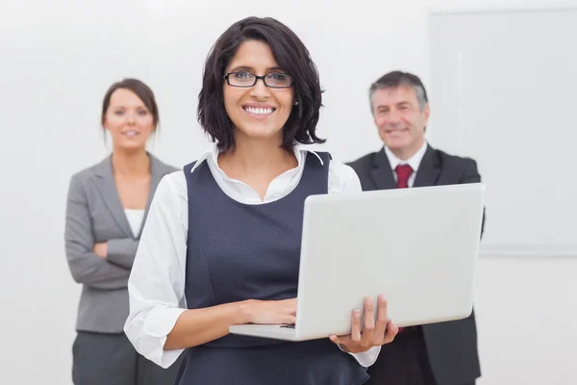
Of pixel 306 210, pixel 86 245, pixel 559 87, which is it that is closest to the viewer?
pixel 306 210

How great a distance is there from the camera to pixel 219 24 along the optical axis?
5.01m

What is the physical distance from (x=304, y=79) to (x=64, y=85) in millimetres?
3425

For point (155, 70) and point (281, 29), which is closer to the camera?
point (281, 29)

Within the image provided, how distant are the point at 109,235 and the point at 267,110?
72.0 inches

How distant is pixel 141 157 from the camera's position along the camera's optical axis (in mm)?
3713

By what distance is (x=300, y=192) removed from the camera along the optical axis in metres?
1.88

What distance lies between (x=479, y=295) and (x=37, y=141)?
2.62 metres

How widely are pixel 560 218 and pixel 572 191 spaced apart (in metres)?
0.16

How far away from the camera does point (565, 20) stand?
4.62 meters

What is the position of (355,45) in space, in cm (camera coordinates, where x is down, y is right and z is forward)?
(-81, 37, 484)

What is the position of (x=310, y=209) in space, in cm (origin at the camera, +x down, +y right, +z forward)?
(3, 4, 154)

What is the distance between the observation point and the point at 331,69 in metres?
4.86

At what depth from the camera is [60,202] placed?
504 cm

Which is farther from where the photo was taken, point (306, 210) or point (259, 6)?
point (259, 6)

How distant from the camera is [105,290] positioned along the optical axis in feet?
11.5

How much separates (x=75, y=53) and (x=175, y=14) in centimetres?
62

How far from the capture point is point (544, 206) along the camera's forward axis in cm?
467

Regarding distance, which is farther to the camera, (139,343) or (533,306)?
(533,306)

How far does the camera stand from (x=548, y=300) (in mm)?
4664

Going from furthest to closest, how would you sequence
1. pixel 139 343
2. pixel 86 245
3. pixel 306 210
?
pixel 86 245 → pixel 139 343 → pixel 306 210

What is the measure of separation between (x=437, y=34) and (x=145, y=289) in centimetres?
327

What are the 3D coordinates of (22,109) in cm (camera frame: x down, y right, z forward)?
(-47, -151, 495)
